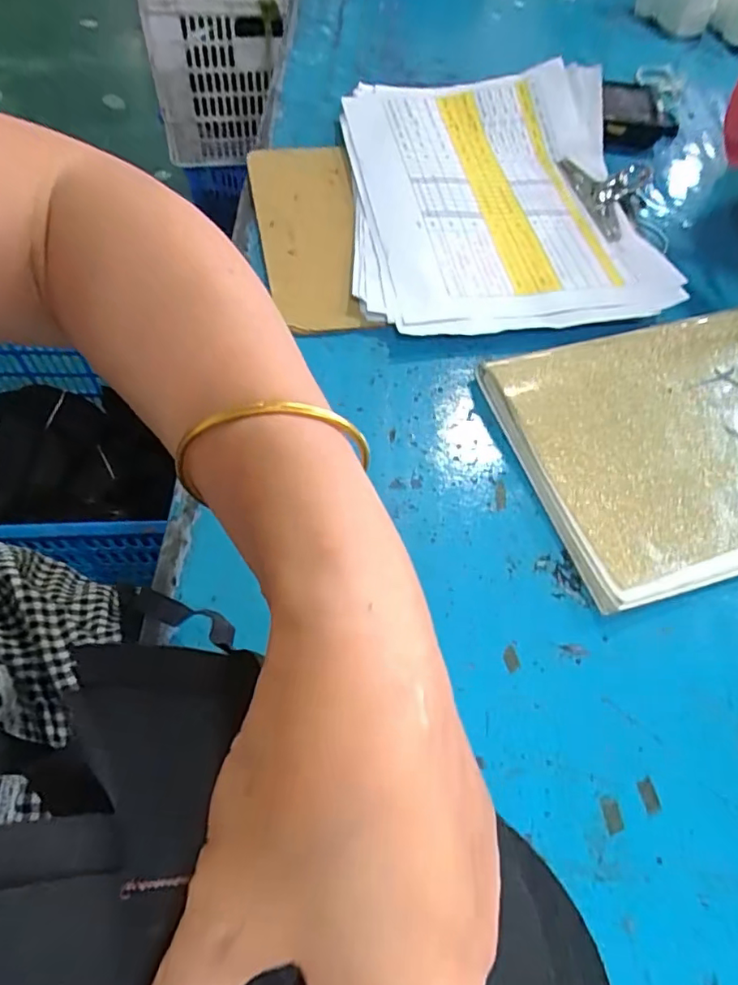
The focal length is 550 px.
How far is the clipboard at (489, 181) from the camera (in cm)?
46.4
